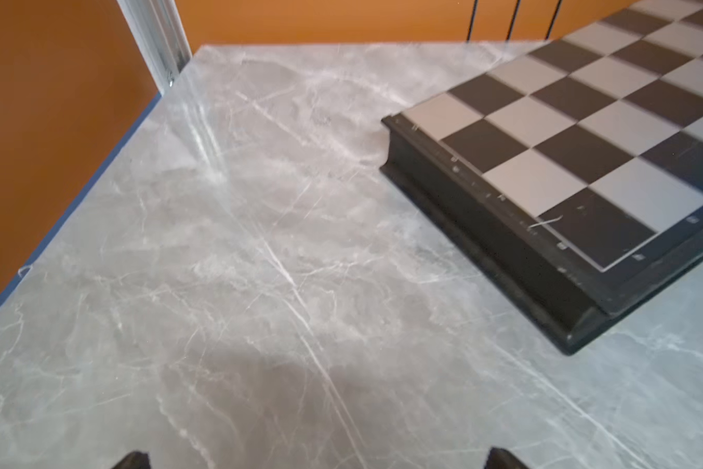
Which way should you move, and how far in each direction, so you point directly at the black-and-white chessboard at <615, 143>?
Right: 16.0 cm / up: 6.1 cm.
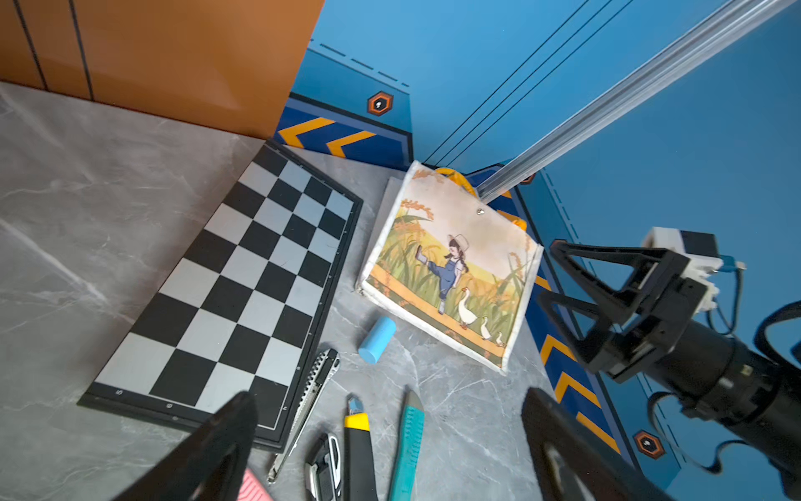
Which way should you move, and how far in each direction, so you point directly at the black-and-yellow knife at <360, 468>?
Left: 3.7 cm / down: 25.9 cm.
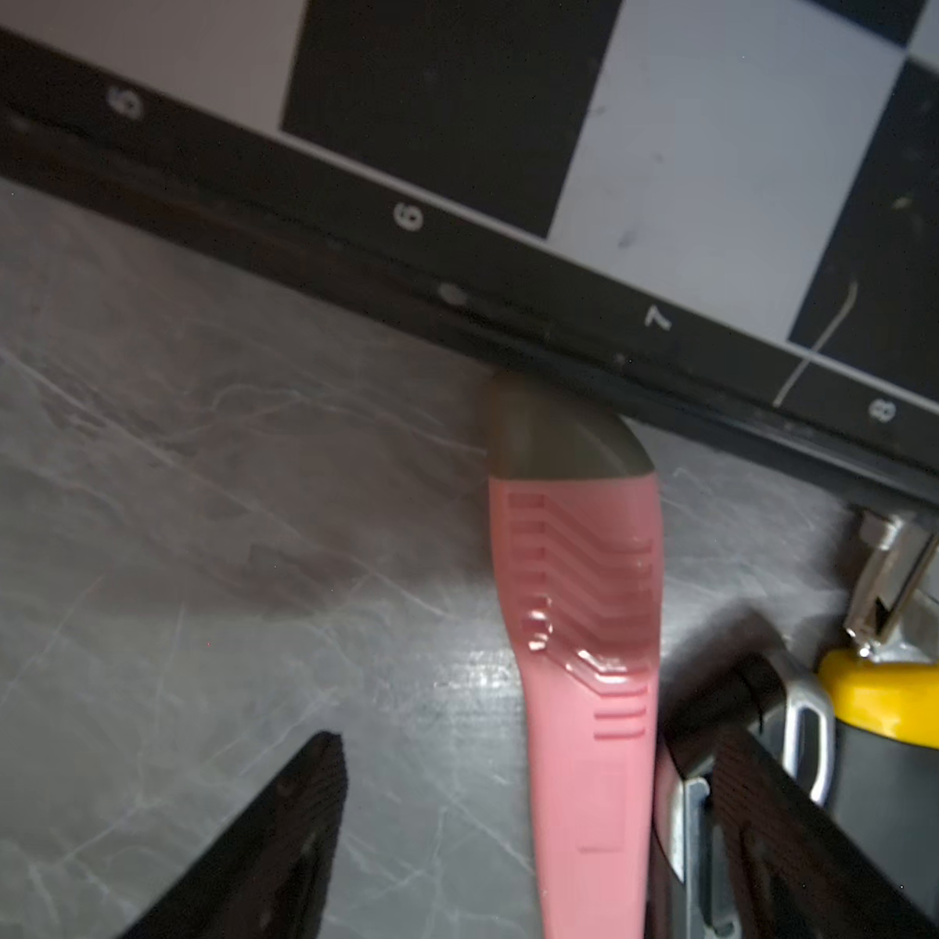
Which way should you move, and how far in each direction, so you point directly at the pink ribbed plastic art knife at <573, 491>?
Right: 0.7 cm / up: 3.9 cm.
